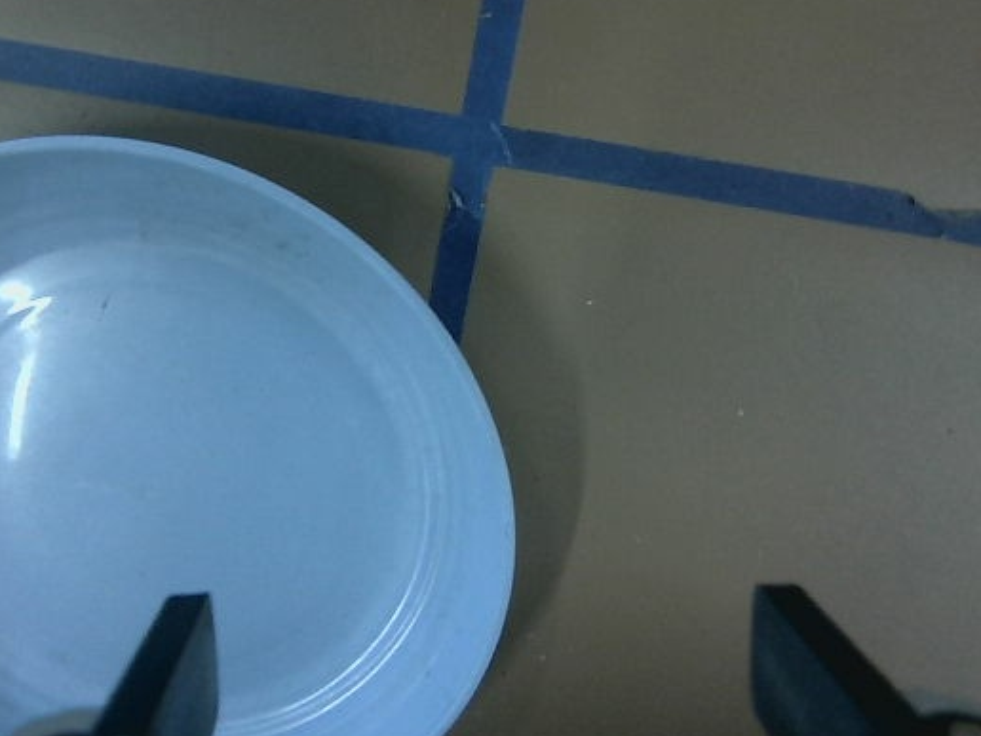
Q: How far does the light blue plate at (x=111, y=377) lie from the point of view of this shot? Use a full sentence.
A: The image puts the light blue plate at a depth of 23.3 cm.
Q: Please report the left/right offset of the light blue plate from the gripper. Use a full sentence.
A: The left/right gap between the gripper fingers and the light blue plate measures 9.2 cm to the left.
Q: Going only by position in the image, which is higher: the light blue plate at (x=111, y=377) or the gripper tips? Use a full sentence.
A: In the image, the light blue plate at (x=111, y=377) appears higher than the gripper tips.
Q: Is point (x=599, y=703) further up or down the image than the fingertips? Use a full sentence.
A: Point (x=599, y=703) is further down in the image.
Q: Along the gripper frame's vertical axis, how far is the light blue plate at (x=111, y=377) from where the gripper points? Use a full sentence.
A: For the arm to point straight at the light blue plate at (x=111, y=377), its up/down shift in the tool frame is 2.9 cm up.
